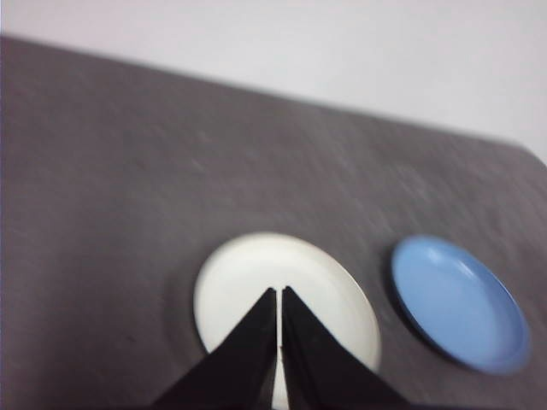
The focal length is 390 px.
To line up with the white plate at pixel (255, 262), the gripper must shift left.
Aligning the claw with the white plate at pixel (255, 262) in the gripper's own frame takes 0.030m left and 0.148m down.
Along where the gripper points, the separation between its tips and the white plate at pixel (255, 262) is 0.291m.
